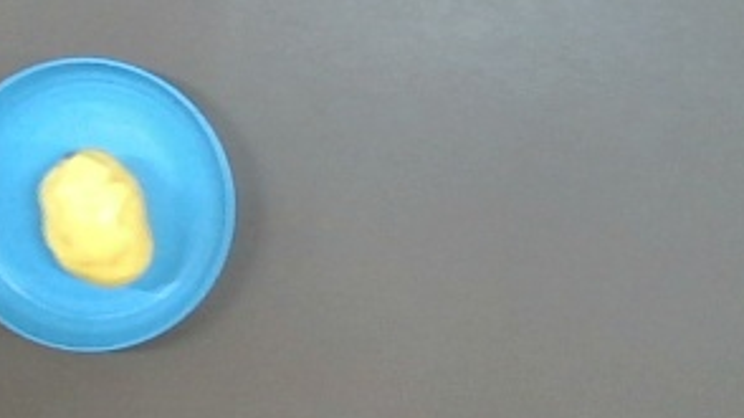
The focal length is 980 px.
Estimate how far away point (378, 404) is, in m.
0.685
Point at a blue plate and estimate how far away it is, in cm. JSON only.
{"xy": [59, 107], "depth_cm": 66.3}
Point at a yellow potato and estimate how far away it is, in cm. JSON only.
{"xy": [92, 201], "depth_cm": 62.3}
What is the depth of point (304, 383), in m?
0.685
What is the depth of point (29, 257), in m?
0.677
